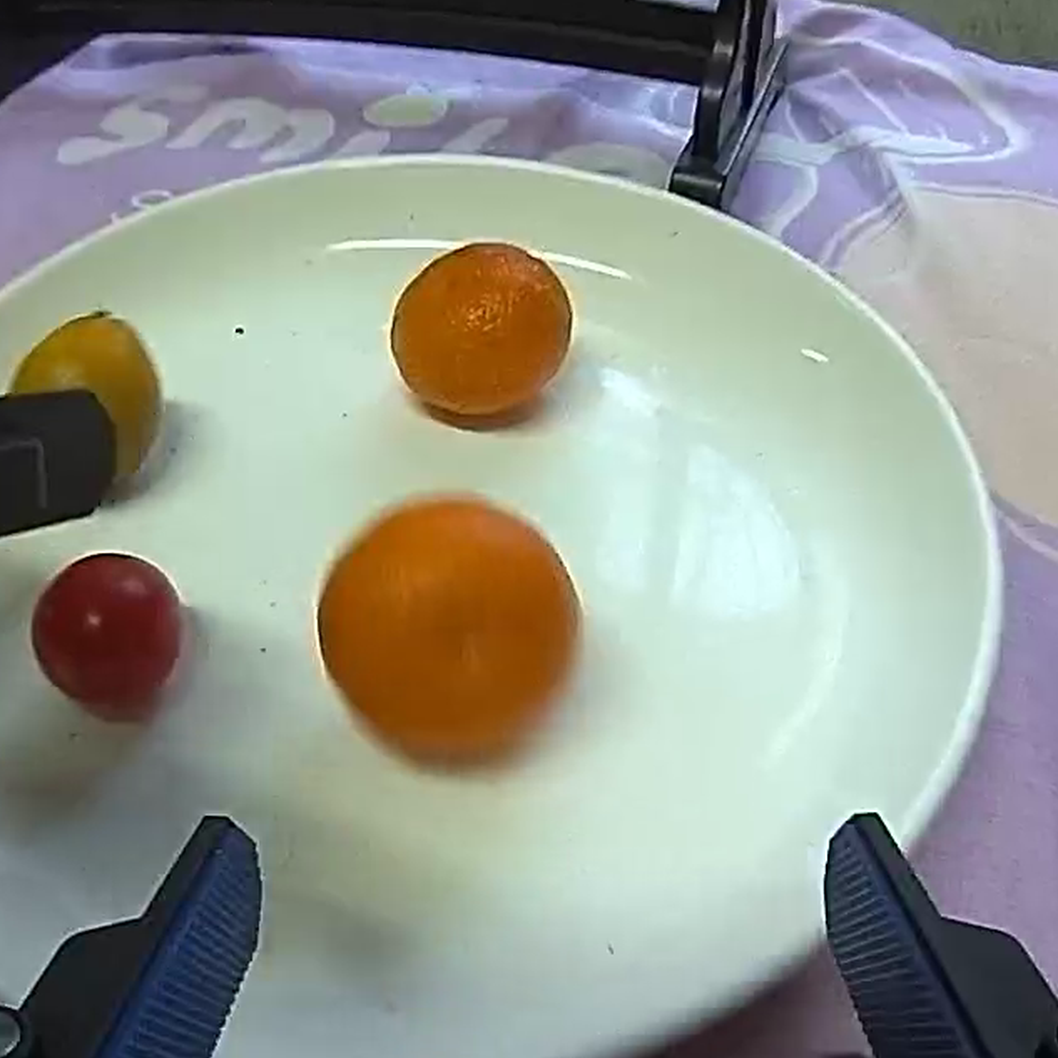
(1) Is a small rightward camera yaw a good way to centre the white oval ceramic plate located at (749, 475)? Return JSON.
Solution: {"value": "yes"}
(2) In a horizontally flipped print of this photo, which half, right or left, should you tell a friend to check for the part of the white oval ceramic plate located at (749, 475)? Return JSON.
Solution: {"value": "left"}
